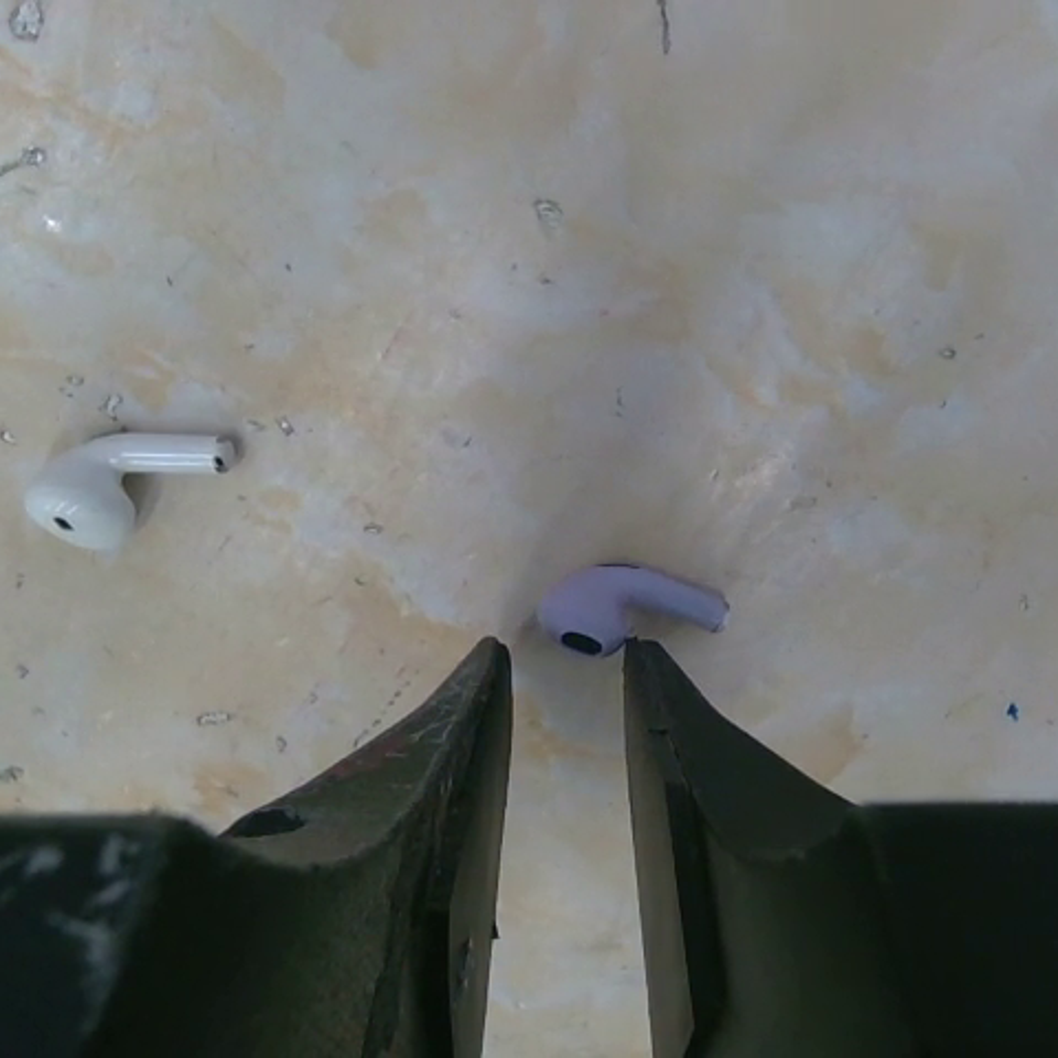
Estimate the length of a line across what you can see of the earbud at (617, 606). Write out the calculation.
Real span ~ 2.9 cm
Endpoints: (541, 623), (705, 588)
Apparent span = sqrt((705 - 541)**2 + (623 - 588)**2) = 168 px
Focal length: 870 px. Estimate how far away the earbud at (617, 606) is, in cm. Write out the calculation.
Depth = focal length * real span / apparent span = 870 * 2.9 / 168 = 15.0 cm
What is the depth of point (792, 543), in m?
0.15
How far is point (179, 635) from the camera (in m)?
0.15
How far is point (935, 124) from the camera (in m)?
0.13
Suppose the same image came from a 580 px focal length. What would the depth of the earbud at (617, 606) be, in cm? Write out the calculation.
Depth = focal length * real span / apparent span = 580 * 2.9 / 168 = 10.0 cm
